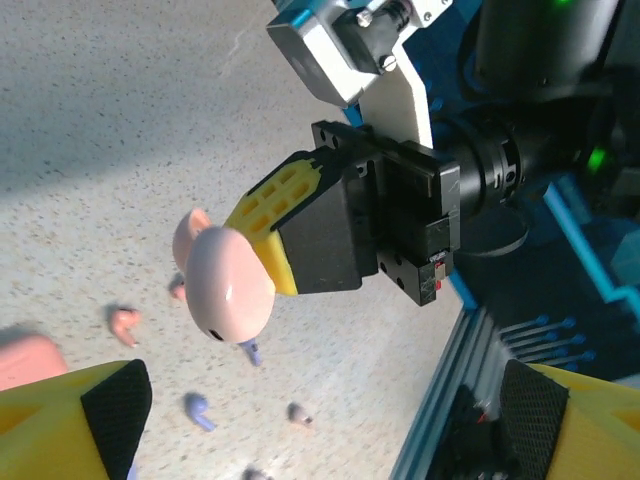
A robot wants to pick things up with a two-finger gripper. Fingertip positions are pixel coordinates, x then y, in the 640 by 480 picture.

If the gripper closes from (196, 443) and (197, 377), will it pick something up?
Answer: No

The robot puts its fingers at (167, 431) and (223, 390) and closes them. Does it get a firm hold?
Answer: Yes

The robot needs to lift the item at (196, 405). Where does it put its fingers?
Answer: [[172, 423], [220, 401]]

